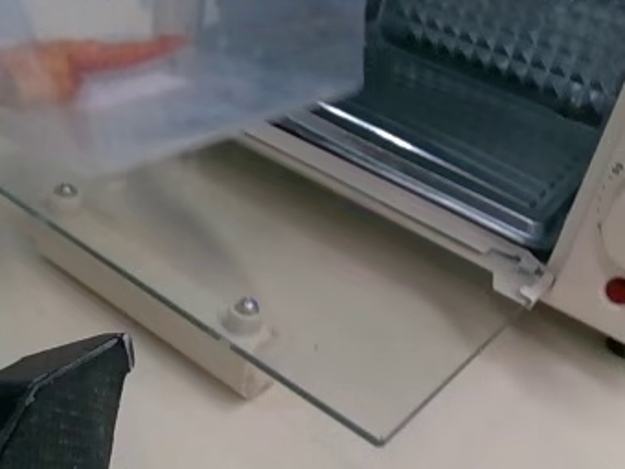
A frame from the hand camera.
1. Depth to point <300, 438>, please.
I'd estimate 24.9 cm.
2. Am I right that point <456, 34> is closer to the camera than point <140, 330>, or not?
no
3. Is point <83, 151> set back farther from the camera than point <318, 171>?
no
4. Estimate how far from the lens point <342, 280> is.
I'd say 34.1 cm.
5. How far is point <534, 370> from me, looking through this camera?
It's 30.2 cm away.
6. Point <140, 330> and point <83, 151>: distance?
I'd say 8.0 cm.
